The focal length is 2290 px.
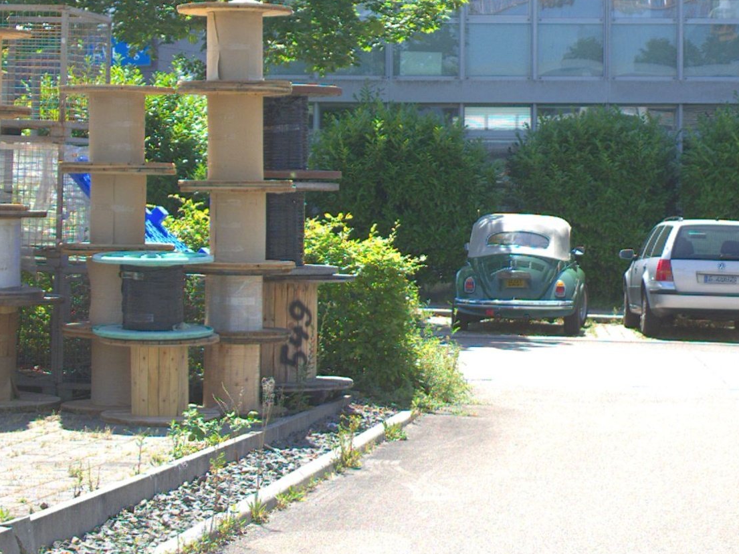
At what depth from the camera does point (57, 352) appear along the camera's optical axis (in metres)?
18.7

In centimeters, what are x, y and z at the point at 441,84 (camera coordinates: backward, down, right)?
(-3776, -315, 119)

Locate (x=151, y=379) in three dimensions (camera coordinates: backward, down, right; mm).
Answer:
(-15858, 705, -1506)

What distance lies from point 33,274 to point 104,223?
158 cm

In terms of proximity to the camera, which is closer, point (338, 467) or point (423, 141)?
point (338, 467)

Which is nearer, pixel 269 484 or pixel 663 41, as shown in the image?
pixel 269 484

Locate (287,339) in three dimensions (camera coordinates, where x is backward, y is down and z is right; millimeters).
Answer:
(-15668, 428, -560)

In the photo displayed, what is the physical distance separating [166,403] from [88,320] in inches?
69.0

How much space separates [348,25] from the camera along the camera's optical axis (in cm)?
2881

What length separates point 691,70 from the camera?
3779cm

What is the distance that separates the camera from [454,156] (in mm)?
33828

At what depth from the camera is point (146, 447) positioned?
13.9 metres

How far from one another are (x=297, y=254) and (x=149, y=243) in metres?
1.33

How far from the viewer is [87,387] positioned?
16.6m

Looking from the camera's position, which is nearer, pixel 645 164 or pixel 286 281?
pixel 286 281

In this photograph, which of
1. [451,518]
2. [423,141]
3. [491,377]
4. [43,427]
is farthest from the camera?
[423,141]

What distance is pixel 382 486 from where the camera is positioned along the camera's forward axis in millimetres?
13333

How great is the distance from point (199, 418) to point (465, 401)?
11.7ft

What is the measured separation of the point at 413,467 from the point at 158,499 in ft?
10.5

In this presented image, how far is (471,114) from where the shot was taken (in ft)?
128

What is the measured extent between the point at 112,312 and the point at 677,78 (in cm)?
2318

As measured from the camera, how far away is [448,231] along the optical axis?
33.8m

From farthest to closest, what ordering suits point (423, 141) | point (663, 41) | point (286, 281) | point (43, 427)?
1. point (663, 41)
2. point (423, 141)
3. point (286, 281)
4. point (43, 427)
